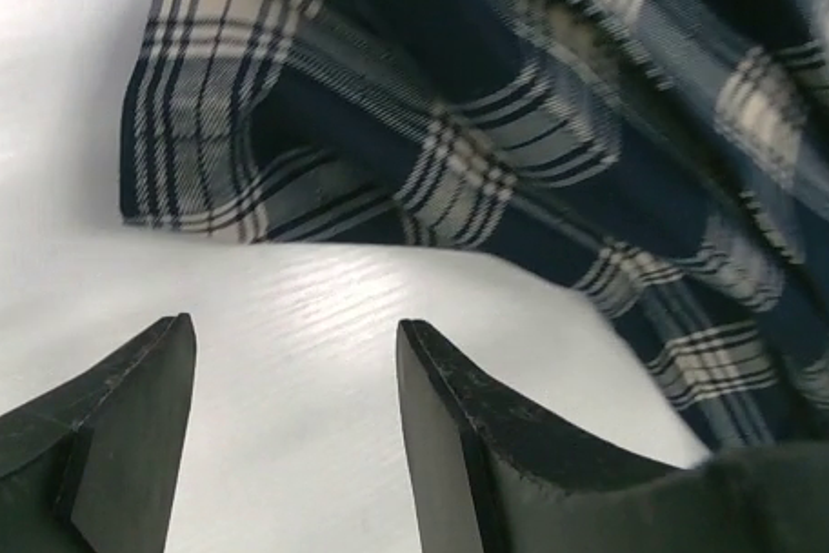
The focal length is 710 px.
Estimate how far the cloth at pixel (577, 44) sits to the left or right of the gripper tips. No need to be exact.
right: 8 centimetres

how far do I still have to push forward to be even with the cloth
No need to be exact.
9 centimetres

